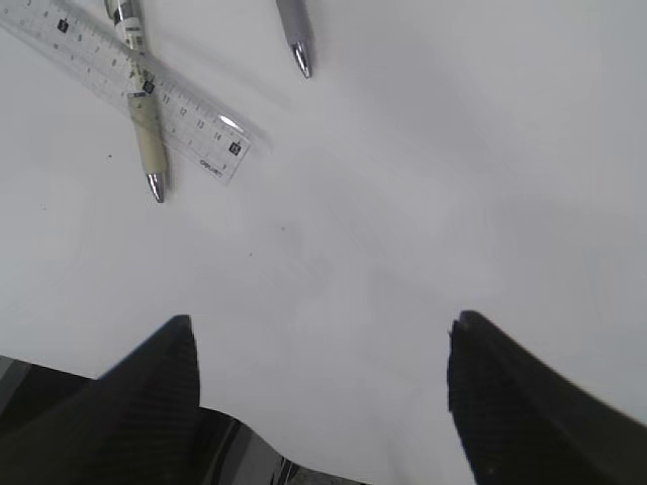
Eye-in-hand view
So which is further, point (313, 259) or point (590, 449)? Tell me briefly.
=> That's point (313, 259).
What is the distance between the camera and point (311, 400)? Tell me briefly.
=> Depth: 295 millimetres.
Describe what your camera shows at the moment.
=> I'm looking down at a mostly empty white surface with a clear ruler lying across a pen near the top left. The tip of another, greyish pen pokes in from the top edge. Two dark gripper fingers show at the bottom, and there is a dark area past the edge of the surface at the lower left.
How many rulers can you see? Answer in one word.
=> One
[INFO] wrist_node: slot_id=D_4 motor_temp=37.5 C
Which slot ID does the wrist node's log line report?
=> The log line reports slot ID D_4.
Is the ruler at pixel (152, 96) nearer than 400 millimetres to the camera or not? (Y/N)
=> Y
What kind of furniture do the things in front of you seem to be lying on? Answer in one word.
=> Table
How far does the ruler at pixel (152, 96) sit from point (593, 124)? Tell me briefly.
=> I'd say 209 millimetres.
